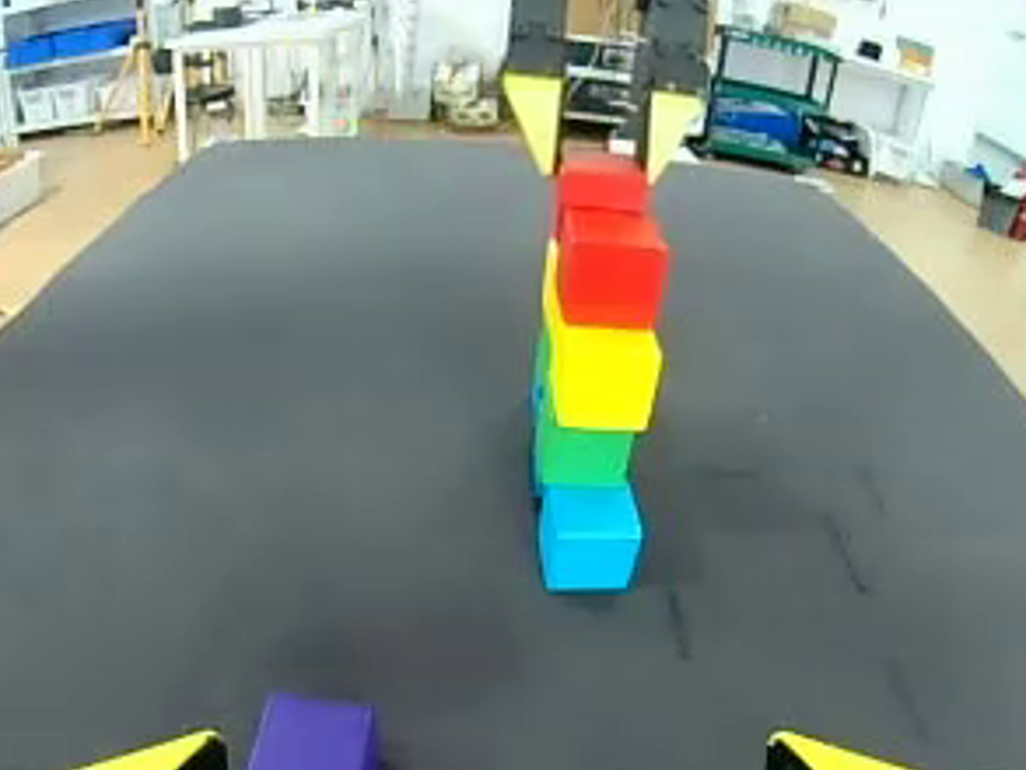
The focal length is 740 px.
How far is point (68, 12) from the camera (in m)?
3.186
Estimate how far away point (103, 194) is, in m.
2.676
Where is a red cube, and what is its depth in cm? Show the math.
Location: (614, 264)
Opposite edges: (557, 264), (666, 273)
Apparent size = sqrt((666 - 557)^2 + (273 - 264)^2) = 109 px
Physical size ≈ 3.4 cm
Distance from the camera = focal length * physical size / apparent size = 740 * 3.4 / 109 = 23.1 cm
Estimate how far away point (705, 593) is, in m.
0.273
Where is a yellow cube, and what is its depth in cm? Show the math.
Location: (607, 372)
Opposite edges: (548, 337), (656, 337)
Apparent size = 656 - 548 = 108 px
Physical size ≈ 3.5 cm
Distance from the camera = focal length * physical size / apparent size = 740 * 3.5 / 108 = 24.0 cm
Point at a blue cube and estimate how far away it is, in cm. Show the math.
Location: (590, 526)
Opposite edges: (541, 537), (642, 537)
Apparent size = 642 - 541 = 101 px
Physical size ≈ 3.5 cm
Distance from the camera = focal length * physical size / apparent size = 740 * 3.5 / 101 = 25.6 cm
